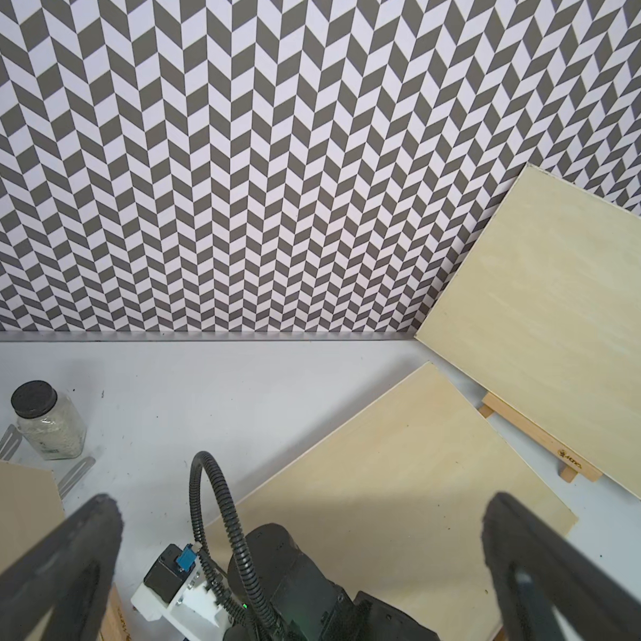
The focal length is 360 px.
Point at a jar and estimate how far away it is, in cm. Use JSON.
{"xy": [48, 419], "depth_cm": 44.1}
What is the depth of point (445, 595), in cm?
46.4
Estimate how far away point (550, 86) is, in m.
0.46
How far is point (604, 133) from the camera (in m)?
0.52
